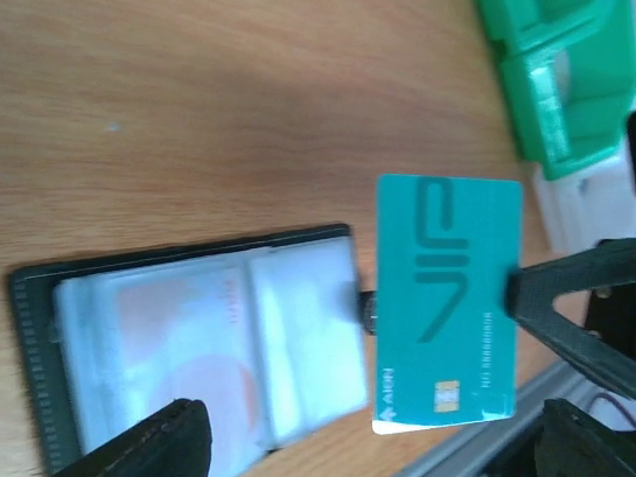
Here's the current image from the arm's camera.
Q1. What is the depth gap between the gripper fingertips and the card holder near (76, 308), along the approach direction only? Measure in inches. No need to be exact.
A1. approximately 2 in

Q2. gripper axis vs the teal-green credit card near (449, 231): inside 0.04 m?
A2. yes

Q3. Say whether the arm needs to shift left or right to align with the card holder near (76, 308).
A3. left

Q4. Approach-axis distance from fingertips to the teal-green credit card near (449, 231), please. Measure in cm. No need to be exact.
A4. approximately 7 cm

